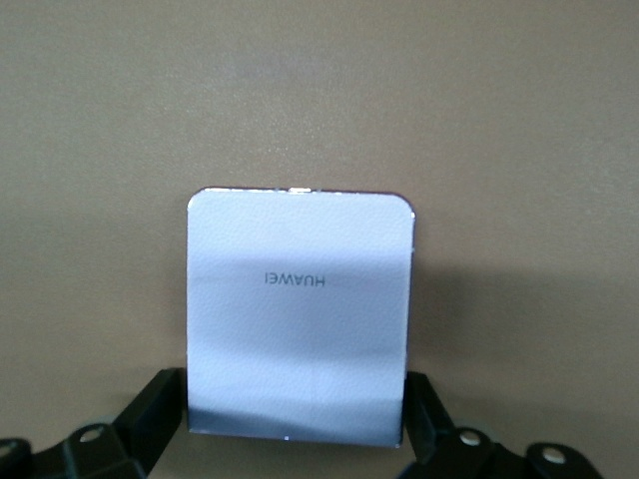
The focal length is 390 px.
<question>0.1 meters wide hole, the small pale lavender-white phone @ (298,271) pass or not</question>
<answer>yes</answer>
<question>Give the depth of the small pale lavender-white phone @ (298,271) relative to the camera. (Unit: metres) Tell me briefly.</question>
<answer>0.126 meters, roughly.</answer>
